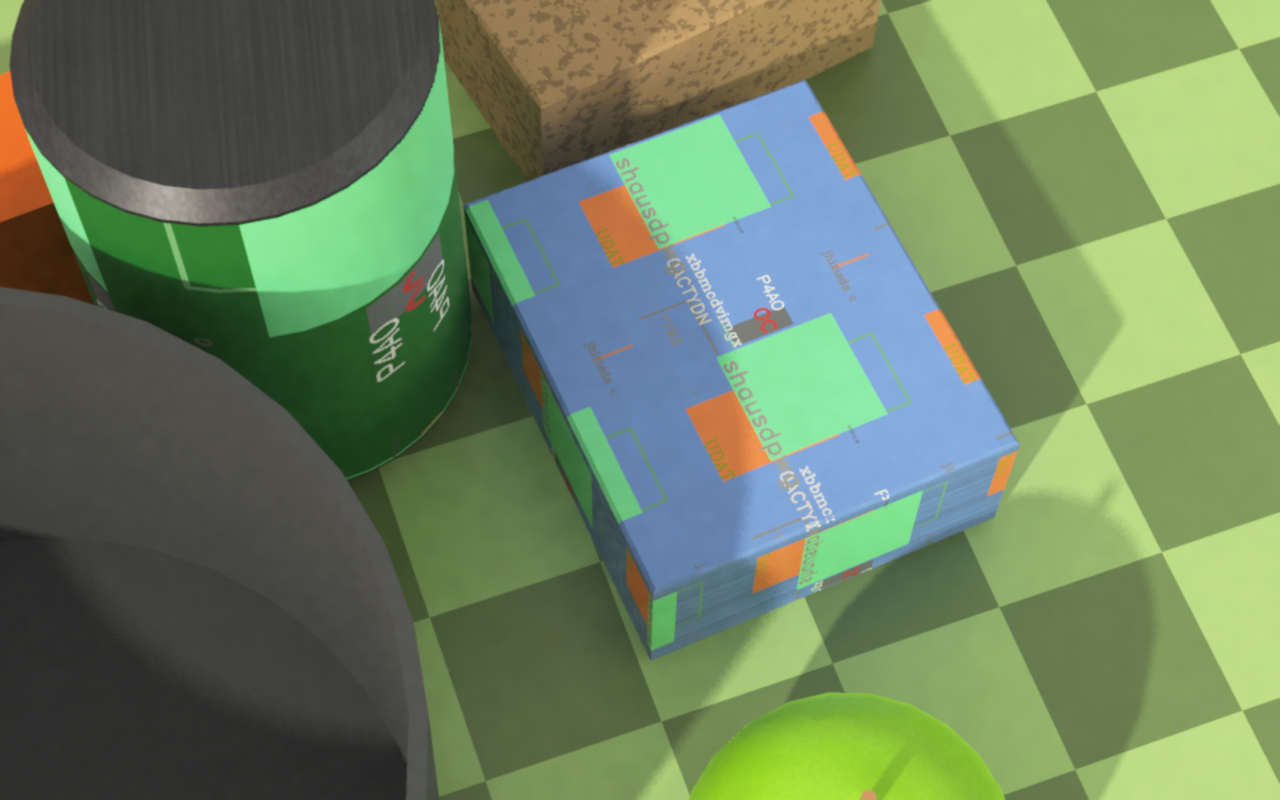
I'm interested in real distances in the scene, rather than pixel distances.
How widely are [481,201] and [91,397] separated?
0.313ft

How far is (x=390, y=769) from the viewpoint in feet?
1.45

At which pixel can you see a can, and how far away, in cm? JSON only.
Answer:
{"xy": [265, 194], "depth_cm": 37.8}

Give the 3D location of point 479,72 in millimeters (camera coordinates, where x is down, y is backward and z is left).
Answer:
(-72, -501, 35)

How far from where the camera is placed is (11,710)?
44.6cm

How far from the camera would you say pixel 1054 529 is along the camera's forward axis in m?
0.47

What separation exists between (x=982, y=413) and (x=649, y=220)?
0.08 metres

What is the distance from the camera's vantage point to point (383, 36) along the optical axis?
39.2cm

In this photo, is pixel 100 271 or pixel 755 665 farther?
pixel 755 665

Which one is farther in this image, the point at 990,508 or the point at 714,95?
the point at 714,95

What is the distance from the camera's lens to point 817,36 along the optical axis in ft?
1.67

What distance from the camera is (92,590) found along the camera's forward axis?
458 mm

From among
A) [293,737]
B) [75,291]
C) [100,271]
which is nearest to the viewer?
[100,271]

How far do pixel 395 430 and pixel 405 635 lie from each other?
111mm

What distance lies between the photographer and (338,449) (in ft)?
1.50

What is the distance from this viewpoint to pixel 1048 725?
0.45 m

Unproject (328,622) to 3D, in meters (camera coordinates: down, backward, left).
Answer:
(0.043, -0.437, 0.060)

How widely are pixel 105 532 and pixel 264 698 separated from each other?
4.8 cm
